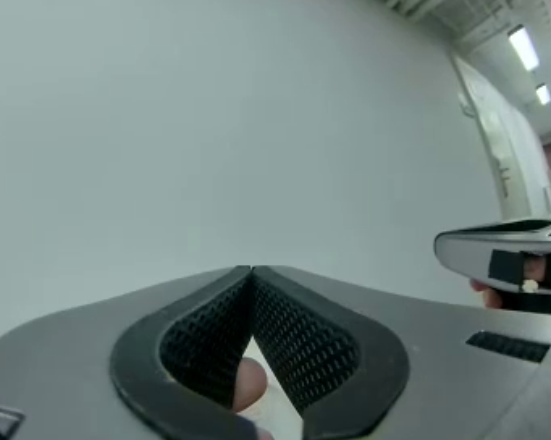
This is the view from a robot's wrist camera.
<question>Which has the lower depth value, the point at <215, 280> or the point at <136, 280>?</question>
<answer>point at <215, 280></answer>
<question>Say the depth of the point at <288, 290>. In centimetres, please. Digits only.</question>
<answer>9.7</answer>
<question>Straight-line distance, the point at <89, 246> to the point at <136, 280> (centimetres)? Digits only.</question>
<answer>11.1</answer>
<question>Report the point-to-point distance between the point at <291, 28> and the point at <443, 122>. In centimetres, please. Digits only.</question>
<answer>99.3</answer>
<question>What's the distance from my viewpoint to the point at <443, 122> (centimetres)? Digits only.</question>
<answer>115.6</answer>
